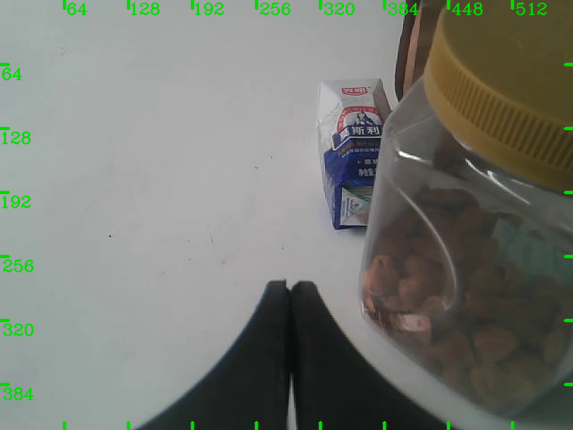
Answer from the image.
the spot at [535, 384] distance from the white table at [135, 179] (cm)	26
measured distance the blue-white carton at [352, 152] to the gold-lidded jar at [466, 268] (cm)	12
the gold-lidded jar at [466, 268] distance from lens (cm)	15
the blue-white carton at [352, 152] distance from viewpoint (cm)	25
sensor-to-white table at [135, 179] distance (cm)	31
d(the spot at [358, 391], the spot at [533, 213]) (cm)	8
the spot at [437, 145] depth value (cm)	13
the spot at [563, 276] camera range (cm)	13
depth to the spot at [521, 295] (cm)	14
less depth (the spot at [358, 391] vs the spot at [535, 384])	spot at [358, 391]
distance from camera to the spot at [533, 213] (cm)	12
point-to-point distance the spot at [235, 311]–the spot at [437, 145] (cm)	15
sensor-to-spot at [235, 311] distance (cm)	24
